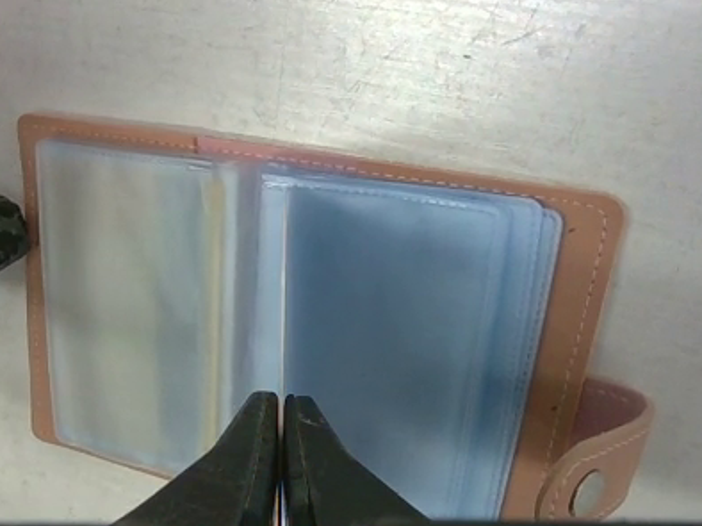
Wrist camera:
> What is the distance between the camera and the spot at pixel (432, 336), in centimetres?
It's roughly 17.2 centimetres from the lens.
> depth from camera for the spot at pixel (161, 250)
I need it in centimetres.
The spot at pixel (161, 250) sits about 19.2 centimetres away.
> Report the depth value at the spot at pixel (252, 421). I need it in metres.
0.121 metres or so.
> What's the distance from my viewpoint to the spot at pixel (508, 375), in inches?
Somewhere near 6.6 inches.
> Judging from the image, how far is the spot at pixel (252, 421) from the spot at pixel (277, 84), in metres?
About 0.085 metres.
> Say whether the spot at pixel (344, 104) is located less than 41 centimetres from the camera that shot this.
Yes.
